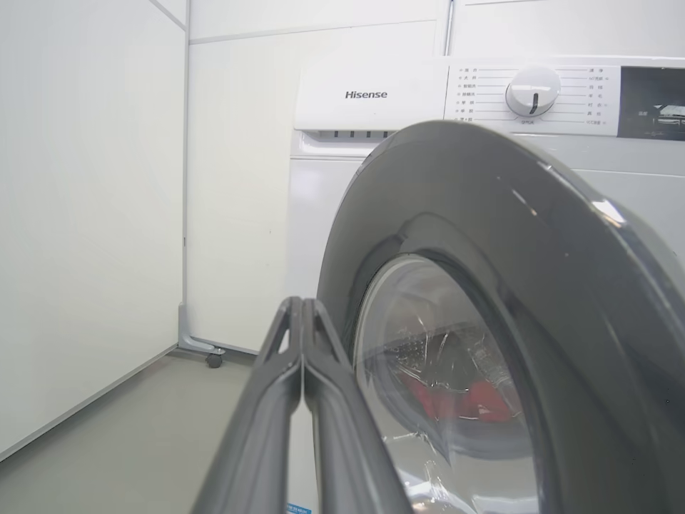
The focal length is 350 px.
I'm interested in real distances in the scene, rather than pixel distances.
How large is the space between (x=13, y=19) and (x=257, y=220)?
26.78 inches

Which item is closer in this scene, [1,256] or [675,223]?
[675,223]

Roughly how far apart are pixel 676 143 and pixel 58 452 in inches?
48.79

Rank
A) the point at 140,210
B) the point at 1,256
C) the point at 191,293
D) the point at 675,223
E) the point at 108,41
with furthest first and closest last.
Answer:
the point at 191,293
the point at 140,210
the point at 108,41
the point at 1,256
the point at 675,223

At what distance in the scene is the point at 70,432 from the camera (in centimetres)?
80.4

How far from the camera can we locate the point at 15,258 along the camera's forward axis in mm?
597

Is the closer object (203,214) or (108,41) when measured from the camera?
(108,41)

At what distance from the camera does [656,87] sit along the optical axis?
1.258 ft

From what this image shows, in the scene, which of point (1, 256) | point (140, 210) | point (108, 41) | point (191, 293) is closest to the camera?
point (1, 256)

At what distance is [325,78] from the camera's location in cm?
43.9

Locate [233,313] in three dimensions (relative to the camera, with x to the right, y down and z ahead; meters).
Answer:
(-0.372, 0.197, 1.155)

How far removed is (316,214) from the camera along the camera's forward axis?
46.5cm

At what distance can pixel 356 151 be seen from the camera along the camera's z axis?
1.471 ft

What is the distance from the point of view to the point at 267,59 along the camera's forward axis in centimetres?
98.5

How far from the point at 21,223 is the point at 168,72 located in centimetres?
58.8

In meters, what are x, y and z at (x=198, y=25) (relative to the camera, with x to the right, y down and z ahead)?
(-0.421, -0.681, 1.001)

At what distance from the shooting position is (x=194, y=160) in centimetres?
107.3

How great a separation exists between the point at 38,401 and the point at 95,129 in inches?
24.74

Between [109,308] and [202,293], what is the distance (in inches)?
13.12

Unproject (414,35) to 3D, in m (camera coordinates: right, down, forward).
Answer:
(0.179, -0.560, 0.918)

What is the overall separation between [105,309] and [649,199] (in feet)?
3.533

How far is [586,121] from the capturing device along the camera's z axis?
397 mm

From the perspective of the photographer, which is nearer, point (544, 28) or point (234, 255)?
point (544, 28)
